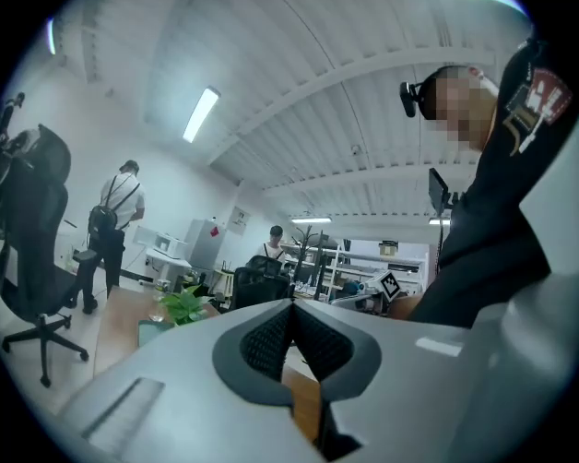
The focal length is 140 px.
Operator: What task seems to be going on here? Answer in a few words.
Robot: Unclear; the gripper isn't holding anything visible.
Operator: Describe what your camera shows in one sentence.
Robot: A wide-angle view past a gripper shows a white room with a ribbed ceiling, office chairs, a green plant, a person in dark clothing close by on the right, and two other people further back.
Operator: how far is it the spot located at [185, 307] to the point at [225, 161]
Robot: A string stretched from the spot located at [185, 307] to the point at [225, 161] would measure 10.6ft.
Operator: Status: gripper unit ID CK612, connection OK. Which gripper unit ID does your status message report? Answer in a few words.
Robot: CK612
Operator: camera to the spot located at [185, 307] distance pls
Robot: Seen from the camera, the spot located at [185, 307] lies at a depth of 1.2ft.
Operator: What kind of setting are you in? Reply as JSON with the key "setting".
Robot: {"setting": "indoor office or workshop"}
